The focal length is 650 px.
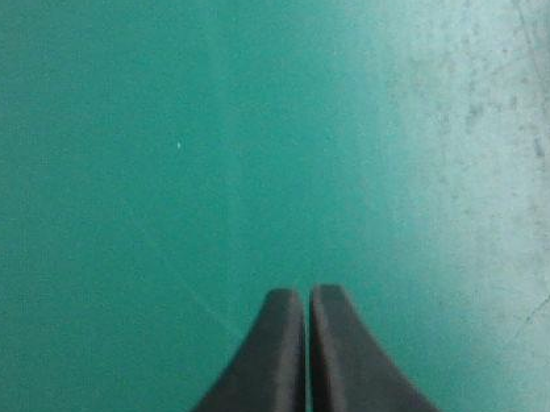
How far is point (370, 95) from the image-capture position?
0.985 ft

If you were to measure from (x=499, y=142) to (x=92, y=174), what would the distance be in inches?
7.78

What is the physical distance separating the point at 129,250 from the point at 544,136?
0.651ft

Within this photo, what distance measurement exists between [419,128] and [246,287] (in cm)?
10.7

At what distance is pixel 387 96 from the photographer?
0.298 metres

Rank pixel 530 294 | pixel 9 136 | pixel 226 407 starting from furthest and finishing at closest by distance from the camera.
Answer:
pixel 9 136 → pixel 530 294 → pixel 226 407

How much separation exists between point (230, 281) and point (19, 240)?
0.116 metres

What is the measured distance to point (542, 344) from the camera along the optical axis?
26.5cm

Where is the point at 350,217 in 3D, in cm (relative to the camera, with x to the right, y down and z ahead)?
(3.4, 0.5, 29.4)

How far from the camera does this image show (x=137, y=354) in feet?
1.021

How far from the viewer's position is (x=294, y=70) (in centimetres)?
31.3

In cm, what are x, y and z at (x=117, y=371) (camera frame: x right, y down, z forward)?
(-7.3, 7.7, 31.3)

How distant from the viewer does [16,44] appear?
0.360 meters

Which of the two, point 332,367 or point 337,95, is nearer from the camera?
point 332,367

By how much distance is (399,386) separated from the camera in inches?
3.31

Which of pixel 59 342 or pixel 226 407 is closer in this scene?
pixel 226 407

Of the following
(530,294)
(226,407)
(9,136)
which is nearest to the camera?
(226,407)

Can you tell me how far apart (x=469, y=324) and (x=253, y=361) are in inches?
7.97

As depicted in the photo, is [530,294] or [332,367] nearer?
[332,367]

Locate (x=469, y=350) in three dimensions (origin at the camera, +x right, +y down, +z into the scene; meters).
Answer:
(0.080, 0.060, 0.272)

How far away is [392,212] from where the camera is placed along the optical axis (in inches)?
11.37

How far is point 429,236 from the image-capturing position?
283 mm
